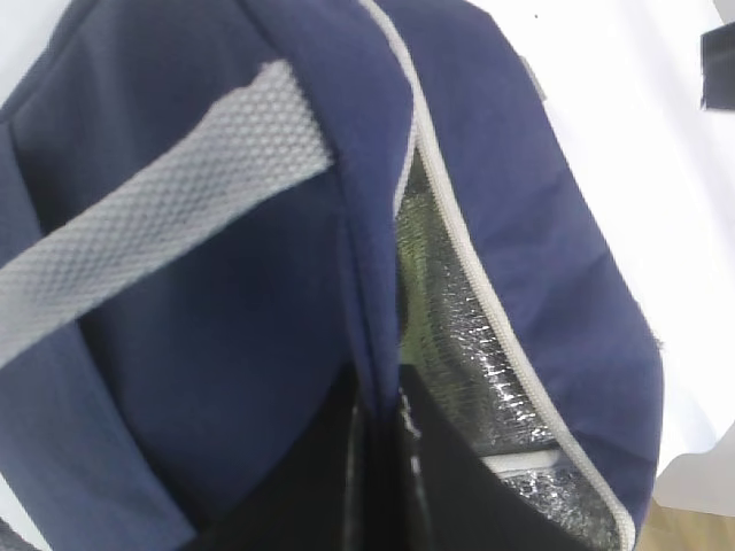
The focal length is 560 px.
Input: Depth check: which is nearer the camera, the spot at (654, 204) or the spot at (469, 457)?
Output: the spot at (469, 457)
Input: Depth check: which is nearer the camera, the spot at (652, 277) or the spot at (470, 510)?
Output: the spot at (470, 510)
Input: Depth check: which is nearer the camera, the spot at (705, 171) or the spot at (668, 389)?
Output: the spot at (668, 389)
